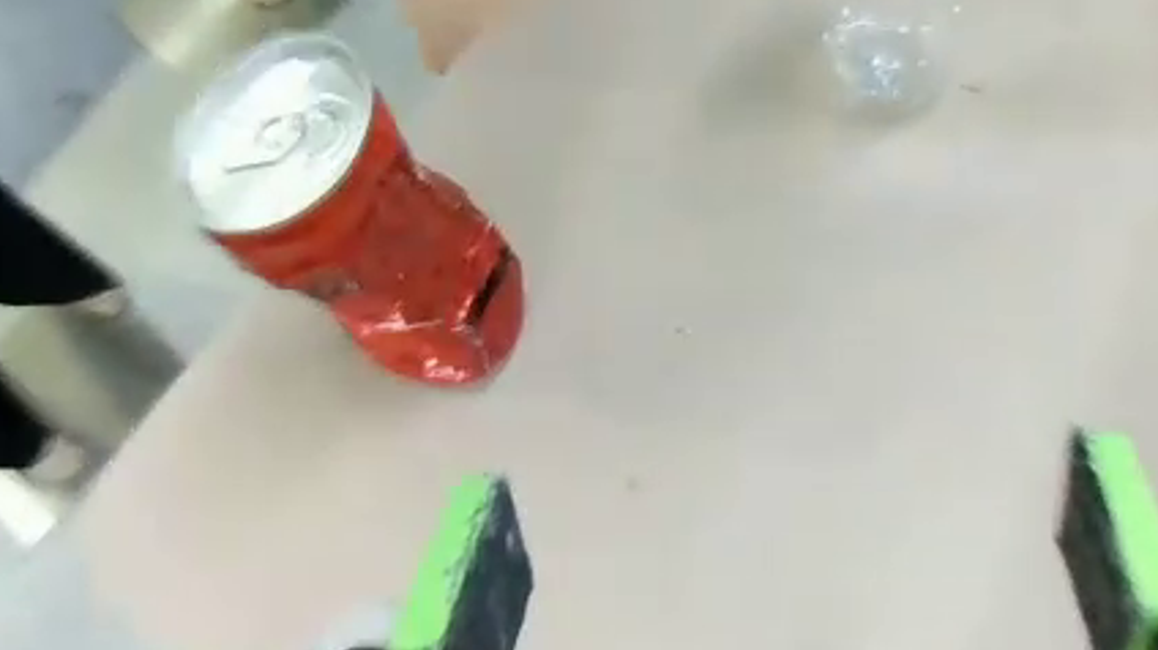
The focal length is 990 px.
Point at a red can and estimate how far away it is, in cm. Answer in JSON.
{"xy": [348, 217], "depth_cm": 20.6}
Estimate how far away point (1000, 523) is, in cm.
27.4
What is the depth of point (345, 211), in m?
0.205
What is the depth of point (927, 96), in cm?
34.0
